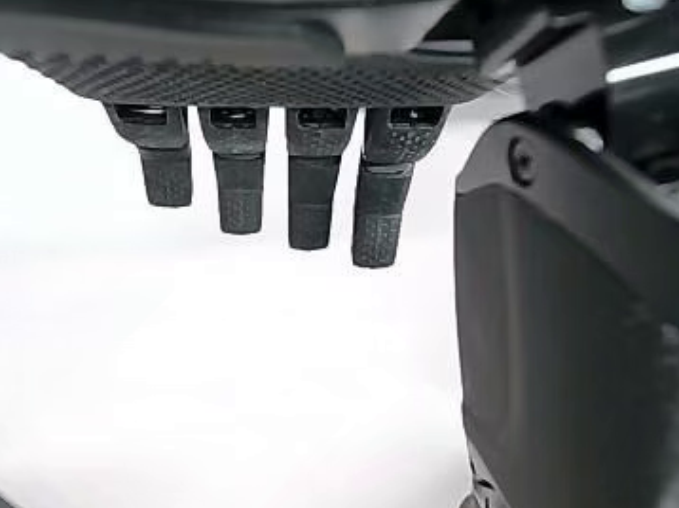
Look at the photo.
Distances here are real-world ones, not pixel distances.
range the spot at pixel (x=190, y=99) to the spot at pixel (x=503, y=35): 4.5 centimetres
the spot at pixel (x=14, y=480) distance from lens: 60.3 centimetres
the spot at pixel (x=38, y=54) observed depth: 6.4 centimetres
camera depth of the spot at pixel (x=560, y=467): 7.1 centimetres
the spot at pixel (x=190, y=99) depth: 8.7 centimetres
